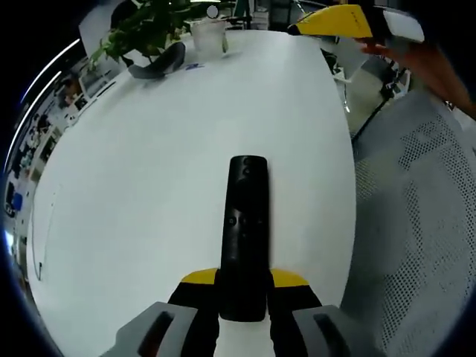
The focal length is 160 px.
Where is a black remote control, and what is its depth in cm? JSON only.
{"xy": [243, 273], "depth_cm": 10.2}
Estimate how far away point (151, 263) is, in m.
0.13
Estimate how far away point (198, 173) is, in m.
0.17
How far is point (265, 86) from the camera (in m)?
0.25
